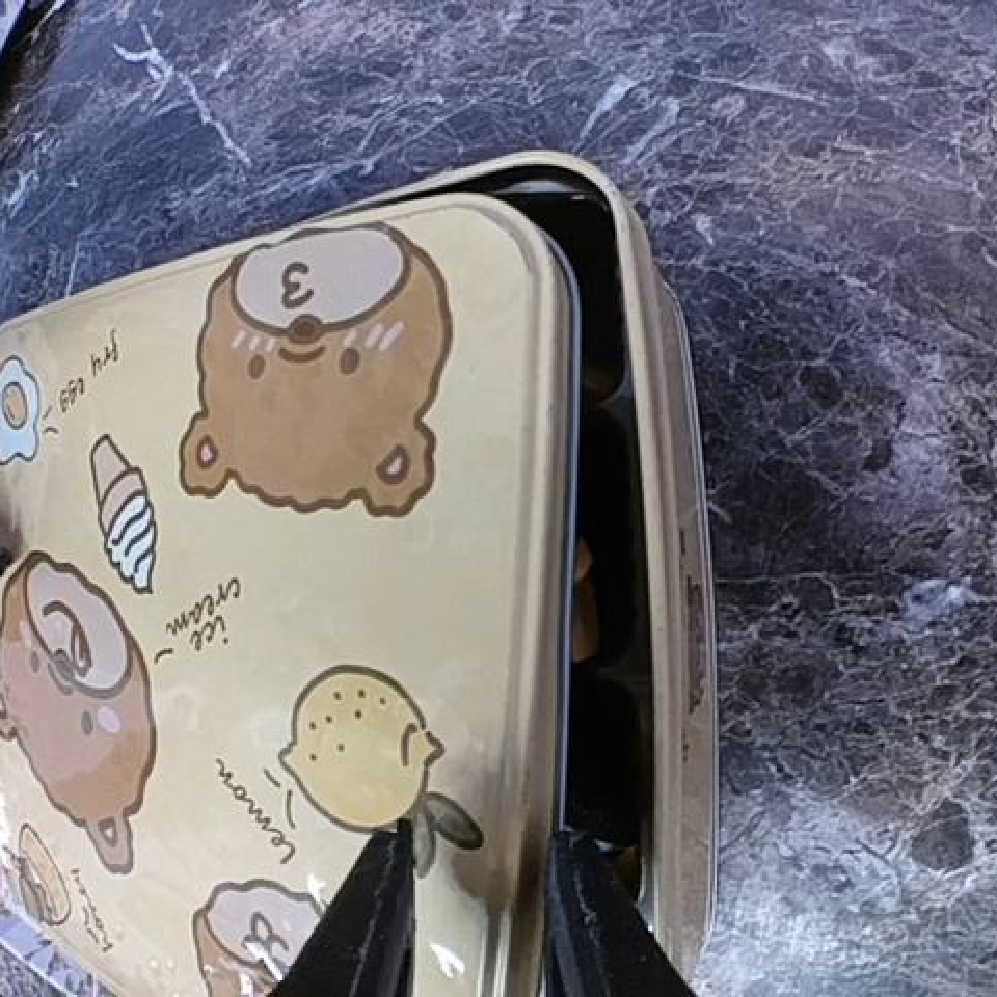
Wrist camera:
If the end effector wanted to touch the lid at (352, 624), how should it shift along each of its own axes?
Answer: 21 mm to the left / 19 mm up / 32 mm forward.
